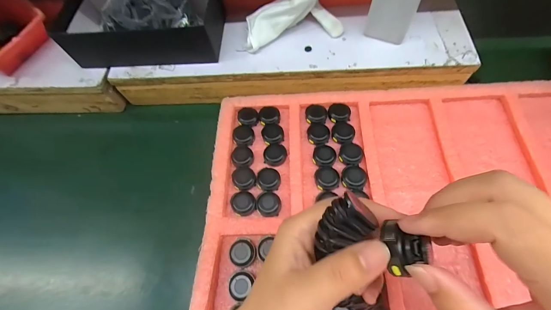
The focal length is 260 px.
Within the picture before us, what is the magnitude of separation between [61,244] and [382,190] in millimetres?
911

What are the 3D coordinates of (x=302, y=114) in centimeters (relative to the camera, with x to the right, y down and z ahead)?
(3.9, -5.7, 36.7)

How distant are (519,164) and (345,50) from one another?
0.25 metres

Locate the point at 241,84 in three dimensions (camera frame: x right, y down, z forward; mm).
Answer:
(-48, -100, 365)

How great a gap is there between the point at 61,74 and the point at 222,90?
0.23 m

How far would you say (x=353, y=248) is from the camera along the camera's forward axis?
138 mm

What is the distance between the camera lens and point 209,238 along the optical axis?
0.29m

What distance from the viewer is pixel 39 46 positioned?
0.38m

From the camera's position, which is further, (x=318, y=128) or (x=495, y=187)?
(x=318, y=128)

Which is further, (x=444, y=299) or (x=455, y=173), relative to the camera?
(x=455, y=173)

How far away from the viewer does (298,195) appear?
1.022 ft

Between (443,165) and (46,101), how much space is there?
56.2 centimetres

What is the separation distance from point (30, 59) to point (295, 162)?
416mm

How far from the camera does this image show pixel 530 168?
12.08 inches

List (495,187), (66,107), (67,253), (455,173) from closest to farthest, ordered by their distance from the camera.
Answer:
1. (495,187)
2. (455,173)
3. (66,107)
4. (67,253)

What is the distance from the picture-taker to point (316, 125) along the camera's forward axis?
1.156 feet

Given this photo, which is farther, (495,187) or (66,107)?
(66,107)

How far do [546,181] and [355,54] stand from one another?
265 mm

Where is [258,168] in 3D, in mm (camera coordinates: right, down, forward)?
(-22, 18, 340)

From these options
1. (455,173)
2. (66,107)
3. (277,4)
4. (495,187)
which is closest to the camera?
(495,187)

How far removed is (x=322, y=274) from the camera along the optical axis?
0.13m

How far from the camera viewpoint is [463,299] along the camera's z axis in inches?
4.64

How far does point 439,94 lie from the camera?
355 mm
